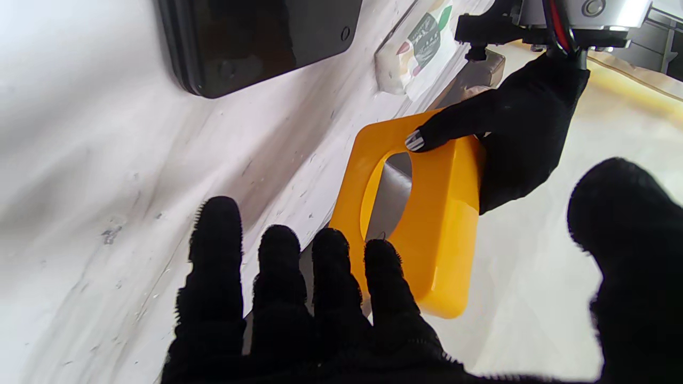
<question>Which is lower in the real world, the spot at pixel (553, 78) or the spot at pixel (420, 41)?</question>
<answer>The spot at pixel (420, 41).</answer>
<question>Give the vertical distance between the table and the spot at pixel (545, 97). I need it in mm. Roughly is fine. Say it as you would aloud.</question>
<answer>One hundred eighty-one millimetres.</answer>
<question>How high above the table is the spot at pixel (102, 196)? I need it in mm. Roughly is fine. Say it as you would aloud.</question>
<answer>Zero millimetres.</answer>
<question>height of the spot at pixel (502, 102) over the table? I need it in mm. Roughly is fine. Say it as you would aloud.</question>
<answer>One hundred fifty-nine millimetres.</answer>
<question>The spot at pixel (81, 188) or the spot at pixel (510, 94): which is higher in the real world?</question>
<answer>The spot at pixel (510, 94).</answer>
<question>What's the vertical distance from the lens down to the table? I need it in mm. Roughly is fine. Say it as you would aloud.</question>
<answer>One hundred sixty millimetres.</answer>
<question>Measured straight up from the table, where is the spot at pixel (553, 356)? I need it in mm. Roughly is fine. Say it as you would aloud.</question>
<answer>Four hundred seventy-three millimetres.</answer>
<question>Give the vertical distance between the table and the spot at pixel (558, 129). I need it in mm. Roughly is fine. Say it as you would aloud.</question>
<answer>Two hundred two millimetres.</answer>
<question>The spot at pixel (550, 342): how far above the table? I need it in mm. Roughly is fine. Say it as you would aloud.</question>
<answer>Four hundred sixty-two millimetres.</answer>
